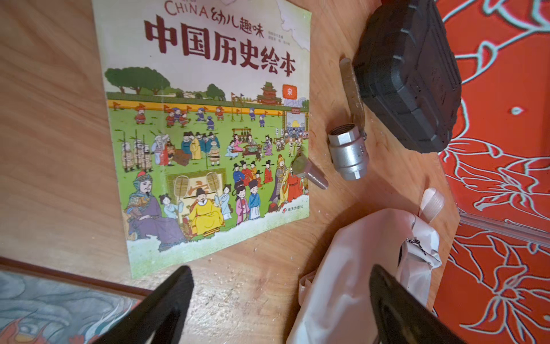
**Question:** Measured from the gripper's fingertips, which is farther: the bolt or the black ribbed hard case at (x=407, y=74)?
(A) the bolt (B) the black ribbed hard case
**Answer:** B

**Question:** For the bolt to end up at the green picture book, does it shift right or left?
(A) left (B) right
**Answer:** A

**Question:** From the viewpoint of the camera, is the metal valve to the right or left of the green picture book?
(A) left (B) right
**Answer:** B

